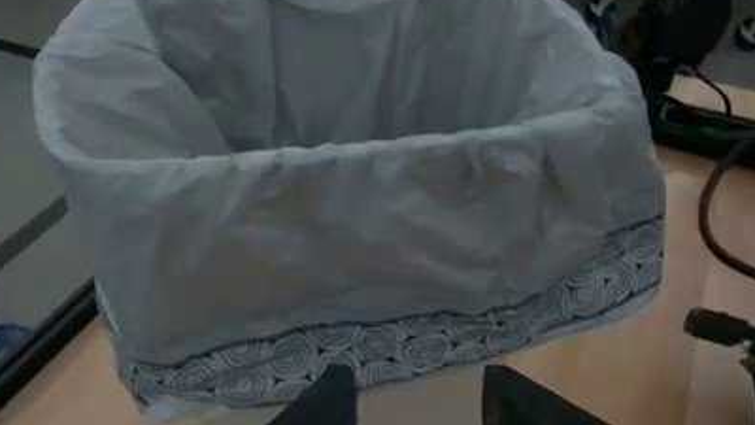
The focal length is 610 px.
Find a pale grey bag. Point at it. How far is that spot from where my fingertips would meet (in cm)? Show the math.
Where the fingertips would meet: pixel (426, 395), depth ≈ 11.0 cm
Pale grey bag: pixel (327, 152), depth ≈ 19.9 cm
Ahead = object depth - fingertip depth = 19.9 - 11.0 = 8.9 cm
Right of the fingertips ≈ -2.4 cm
Down from the fingertips ≈ -6.3 cm
Total distance = sqrt(ahead^2 + right^2 + down^2) = sqrt(8.9^2 + (-2.4)^2 + (-6.3)^2) = 11.2 cm
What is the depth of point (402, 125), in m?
0.363
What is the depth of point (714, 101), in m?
0.731
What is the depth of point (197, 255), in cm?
20.9
